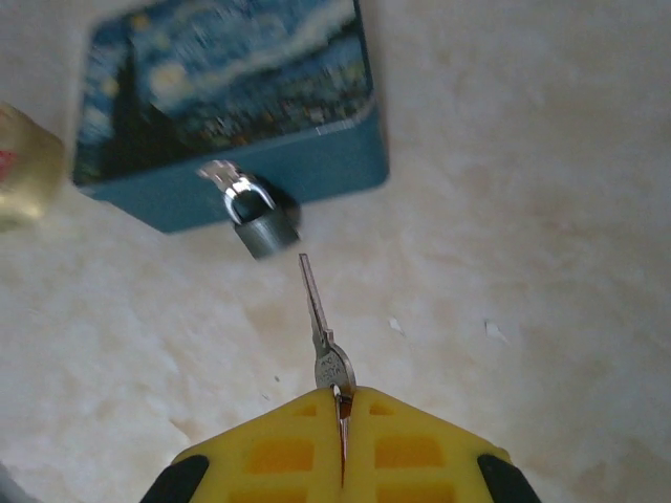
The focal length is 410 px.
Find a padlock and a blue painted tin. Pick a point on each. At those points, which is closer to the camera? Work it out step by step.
Padlock: at (264, 227), depth ≈ 24.3 cm
Blue painted tin: at (259, 84), depth ≈ 21.3 cm
Comparison: 21.3 < 24.3
Closer to the camera: blue painted tin
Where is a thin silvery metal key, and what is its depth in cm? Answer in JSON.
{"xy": [333, 371], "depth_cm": 9.8}
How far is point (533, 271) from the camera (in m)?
0.222
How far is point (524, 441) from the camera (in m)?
0.198
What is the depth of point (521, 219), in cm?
23.2
